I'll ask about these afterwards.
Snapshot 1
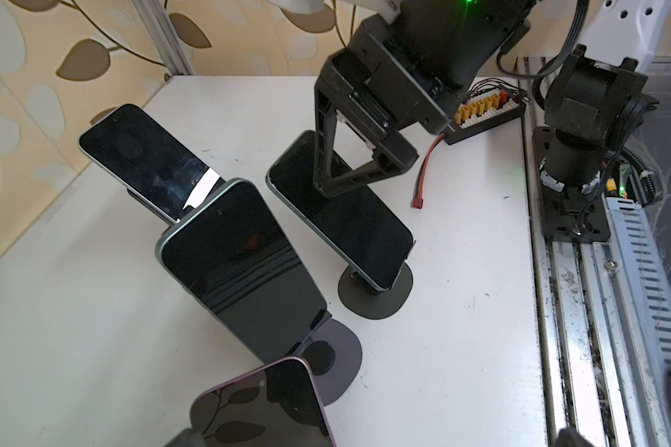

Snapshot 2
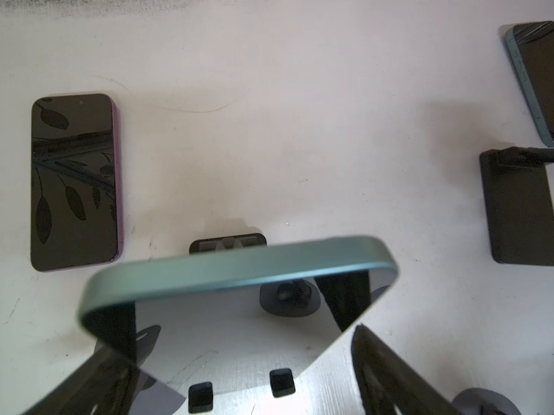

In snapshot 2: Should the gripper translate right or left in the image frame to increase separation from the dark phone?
right

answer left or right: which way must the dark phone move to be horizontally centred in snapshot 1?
right

